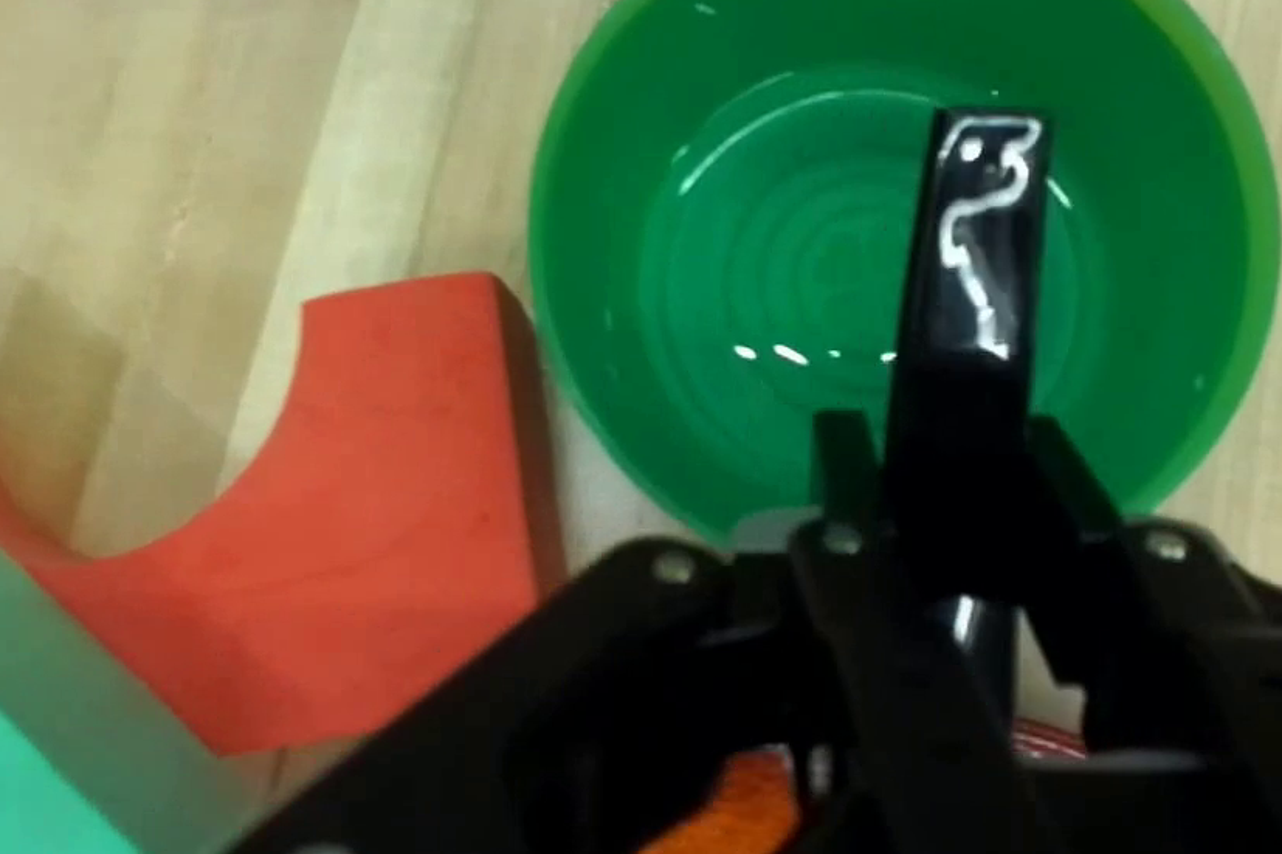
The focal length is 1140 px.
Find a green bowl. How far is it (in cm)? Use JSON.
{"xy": [879, 0], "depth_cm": 21.0}
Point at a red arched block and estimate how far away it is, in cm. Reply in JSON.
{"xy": [293, 612], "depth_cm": 19.0}
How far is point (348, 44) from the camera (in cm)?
25.3
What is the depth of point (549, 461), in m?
0.22
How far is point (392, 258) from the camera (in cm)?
24.3
